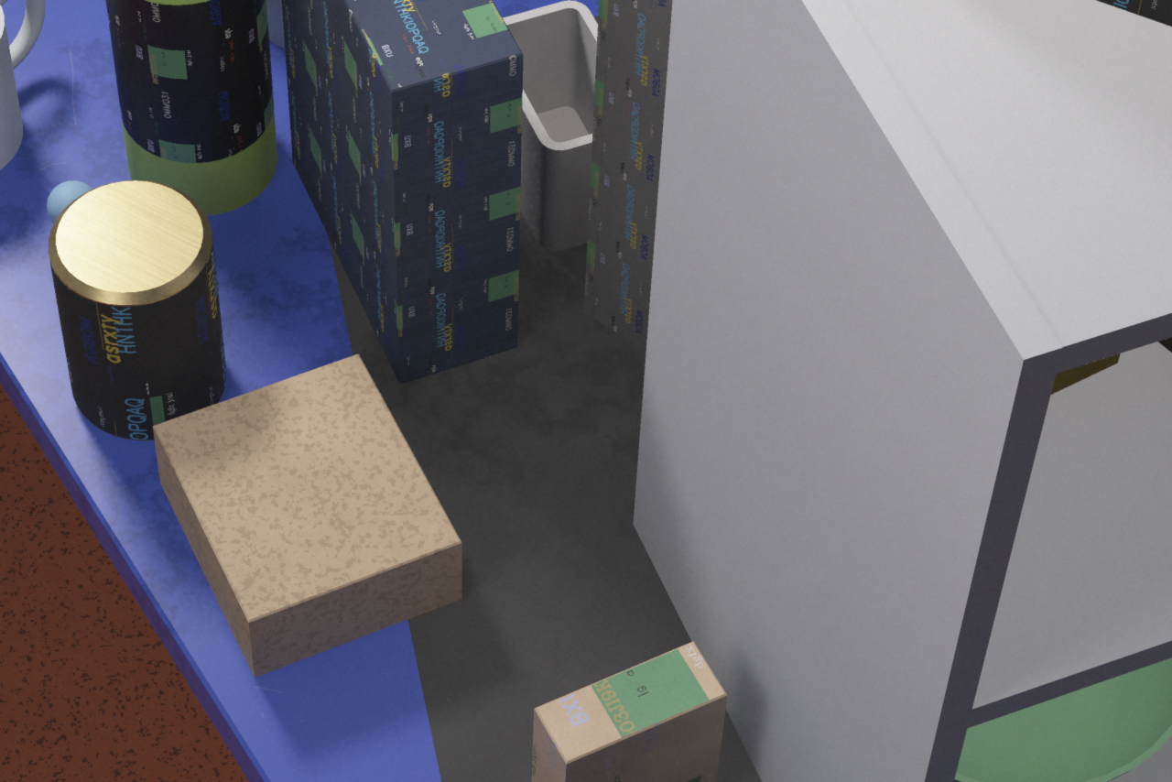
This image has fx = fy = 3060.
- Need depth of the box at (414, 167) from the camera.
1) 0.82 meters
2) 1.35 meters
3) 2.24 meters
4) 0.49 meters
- 2) 1.35 meters
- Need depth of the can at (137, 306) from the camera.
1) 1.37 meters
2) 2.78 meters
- 1) 1.37 meters
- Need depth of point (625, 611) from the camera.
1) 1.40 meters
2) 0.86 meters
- 1) 1.40 meters
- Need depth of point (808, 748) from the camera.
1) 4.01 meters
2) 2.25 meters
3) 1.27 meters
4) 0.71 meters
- 3) 1.27 meters
